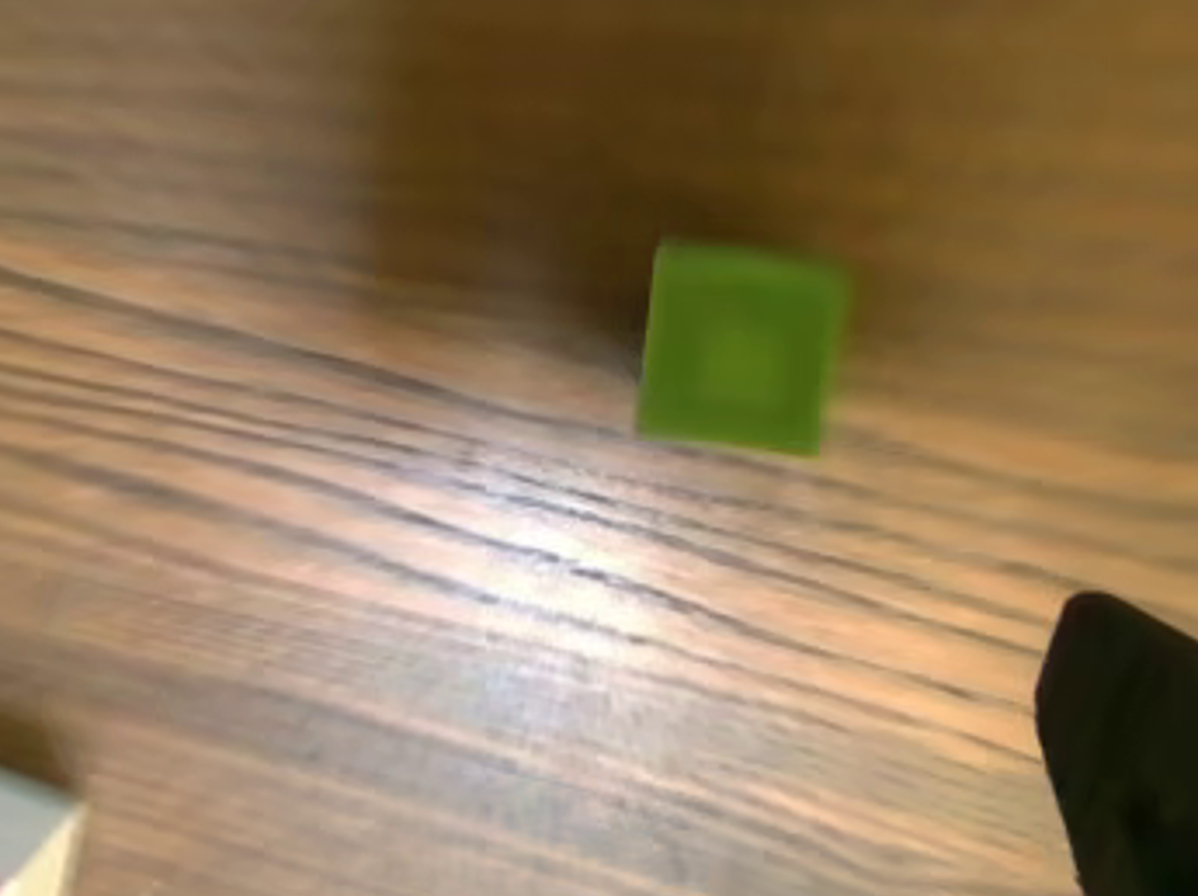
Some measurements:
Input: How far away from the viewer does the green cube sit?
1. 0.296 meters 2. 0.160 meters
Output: 2
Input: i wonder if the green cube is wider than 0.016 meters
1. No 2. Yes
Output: 2
